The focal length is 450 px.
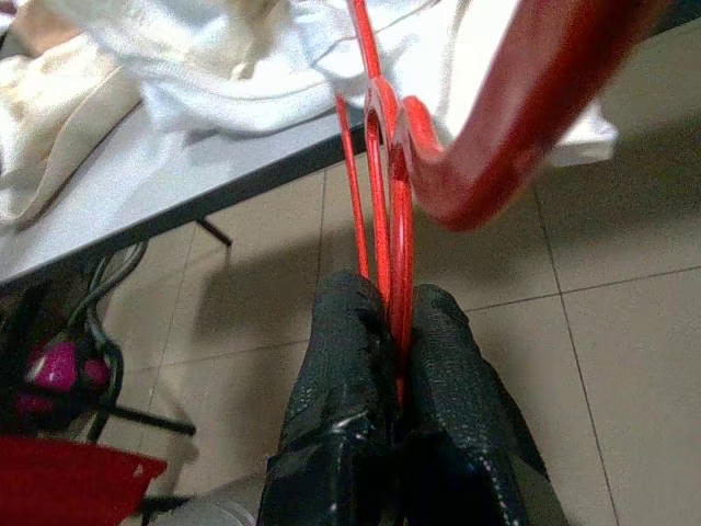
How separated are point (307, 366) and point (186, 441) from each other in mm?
1220

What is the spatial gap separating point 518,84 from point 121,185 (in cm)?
31.8

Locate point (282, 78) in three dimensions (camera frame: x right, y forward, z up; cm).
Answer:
(-3.4, 21.8, 8.8)

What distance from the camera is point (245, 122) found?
0.759 feet

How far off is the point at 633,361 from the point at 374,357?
78.8cm

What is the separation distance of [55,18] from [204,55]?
0.263 m

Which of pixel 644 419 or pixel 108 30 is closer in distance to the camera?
pixel 108 30

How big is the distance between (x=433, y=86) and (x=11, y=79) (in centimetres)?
37.4

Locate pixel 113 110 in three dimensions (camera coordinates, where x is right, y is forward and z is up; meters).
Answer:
(-0.198, 0.366, 0.122)

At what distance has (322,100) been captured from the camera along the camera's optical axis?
210 millimetres

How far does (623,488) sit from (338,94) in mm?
709

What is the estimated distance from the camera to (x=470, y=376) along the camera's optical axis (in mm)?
63

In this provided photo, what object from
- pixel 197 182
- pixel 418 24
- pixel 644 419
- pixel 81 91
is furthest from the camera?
pixel 644 419

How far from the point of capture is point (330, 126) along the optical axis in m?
0.207

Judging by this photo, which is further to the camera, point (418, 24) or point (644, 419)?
point (644, 419)

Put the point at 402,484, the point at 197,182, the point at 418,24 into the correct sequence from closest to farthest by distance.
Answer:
the point at 402,484 < the point at 418,24 < the point at 197,182

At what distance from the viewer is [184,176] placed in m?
0.262

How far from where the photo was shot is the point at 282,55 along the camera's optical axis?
0.221 metres

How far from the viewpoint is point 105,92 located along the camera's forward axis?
0.360 metres

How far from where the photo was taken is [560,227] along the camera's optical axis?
0.850 m

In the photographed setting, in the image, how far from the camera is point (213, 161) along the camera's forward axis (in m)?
0.252

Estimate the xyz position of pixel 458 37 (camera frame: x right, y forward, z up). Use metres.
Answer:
(0.047, 0.194, 0.097)

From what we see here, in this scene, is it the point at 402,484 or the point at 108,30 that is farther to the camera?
the point at 108,30
